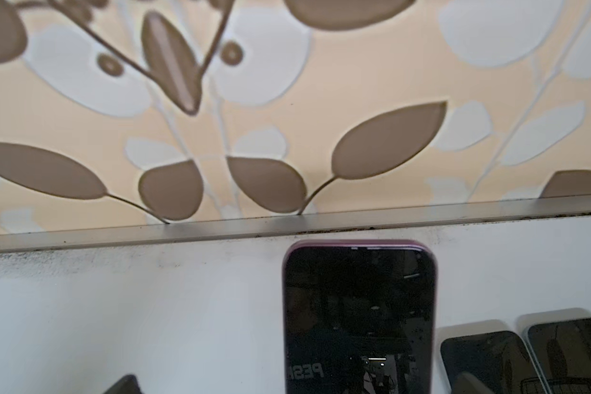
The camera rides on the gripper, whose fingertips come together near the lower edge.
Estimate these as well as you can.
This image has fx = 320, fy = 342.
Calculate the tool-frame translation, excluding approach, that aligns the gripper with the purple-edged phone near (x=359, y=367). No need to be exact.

Right by 31 mm, down by 46 mm

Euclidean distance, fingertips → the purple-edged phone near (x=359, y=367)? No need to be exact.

Approx. 71 mm

